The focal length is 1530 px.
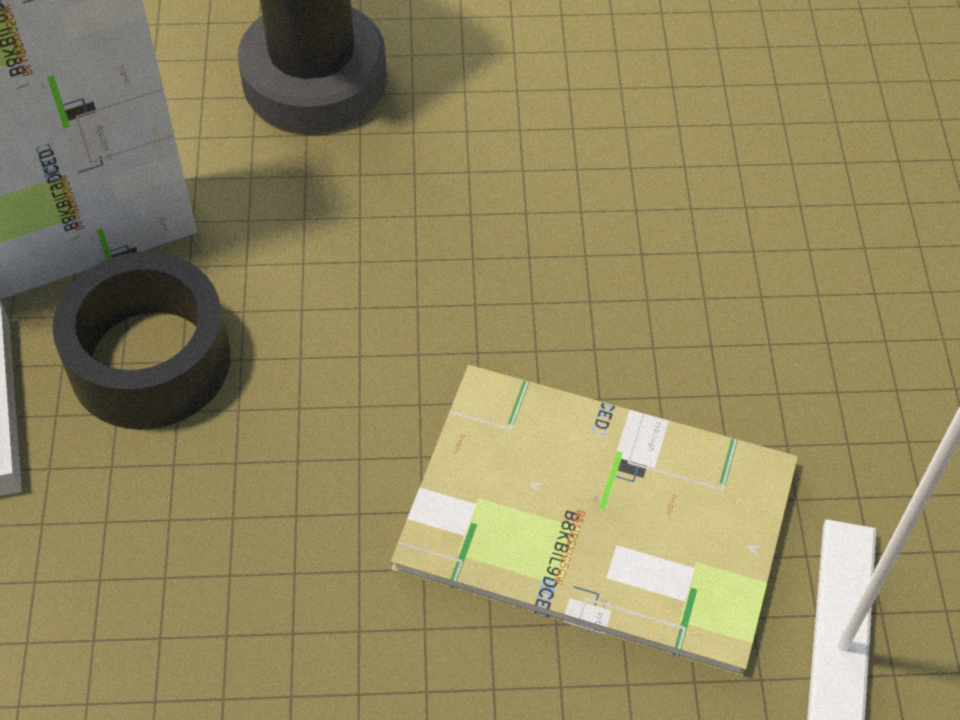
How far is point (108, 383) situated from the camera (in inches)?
36.30

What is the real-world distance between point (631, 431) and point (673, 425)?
2.7 cm

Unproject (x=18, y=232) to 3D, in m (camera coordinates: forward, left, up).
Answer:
(0.971, 0.293, 0.081)

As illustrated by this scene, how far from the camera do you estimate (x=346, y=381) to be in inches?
38.63

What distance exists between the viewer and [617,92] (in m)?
1.121

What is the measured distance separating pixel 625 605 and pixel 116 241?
416mm

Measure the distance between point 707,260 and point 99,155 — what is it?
15.93 inches

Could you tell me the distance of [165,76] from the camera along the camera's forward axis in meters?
1.126

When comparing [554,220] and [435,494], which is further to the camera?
[554,220]

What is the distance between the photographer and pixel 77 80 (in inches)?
35.16

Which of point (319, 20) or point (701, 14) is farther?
point (701, 14)

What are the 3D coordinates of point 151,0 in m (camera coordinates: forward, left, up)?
(1.169, 0.251, 0.275)

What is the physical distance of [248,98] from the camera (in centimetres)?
110.0

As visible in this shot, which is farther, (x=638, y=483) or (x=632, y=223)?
(x=632, y=223)

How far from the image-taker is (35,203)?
95.7 cm

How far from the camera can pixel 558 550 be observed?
903 mm

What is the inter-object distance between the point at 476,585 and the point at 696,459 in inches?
6.27
